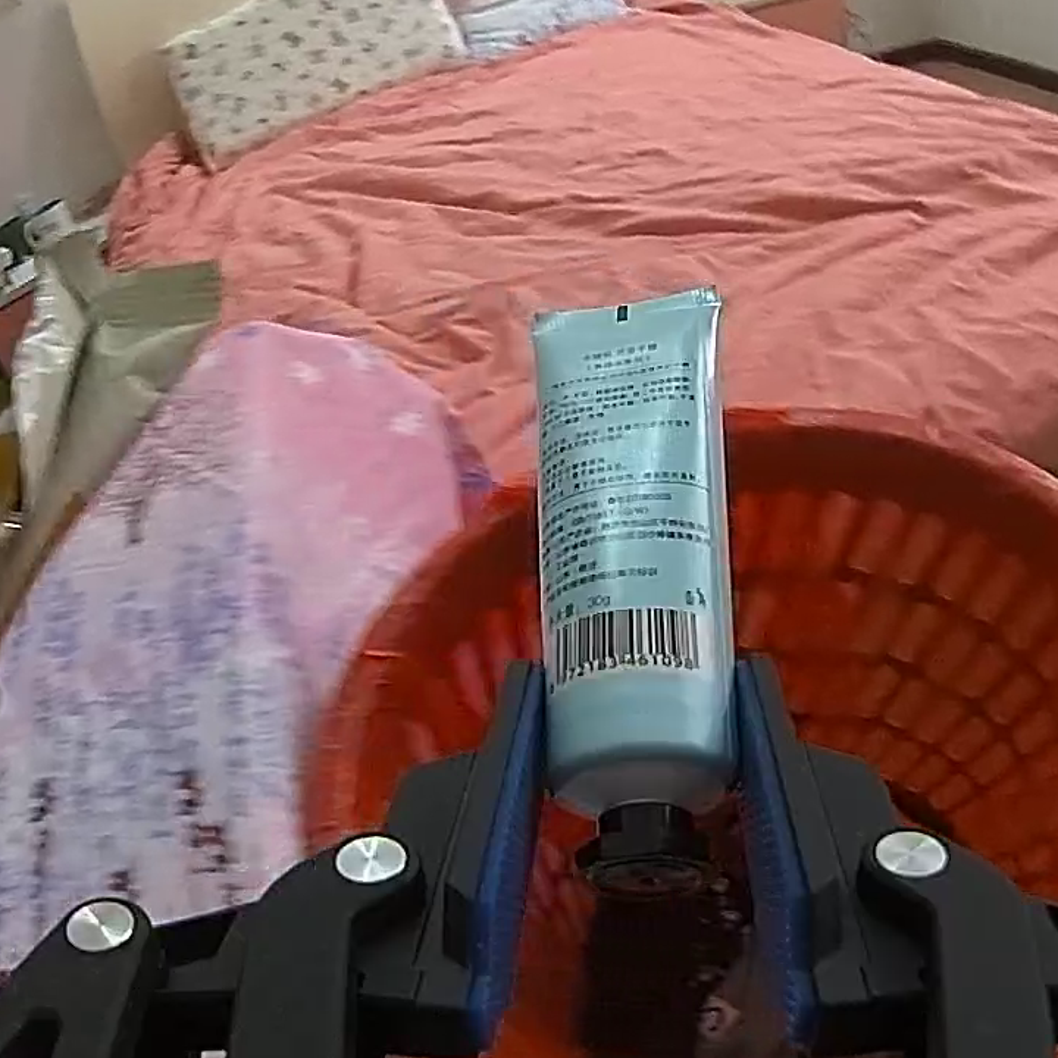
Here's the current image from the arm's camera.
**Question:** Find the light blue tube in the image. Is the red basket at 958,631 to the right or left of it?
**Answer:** right

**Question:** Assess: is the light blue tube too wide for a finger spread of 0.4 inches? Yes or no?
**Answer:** yes

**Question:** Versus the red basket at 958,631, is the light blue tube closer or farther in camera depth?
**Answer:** closer

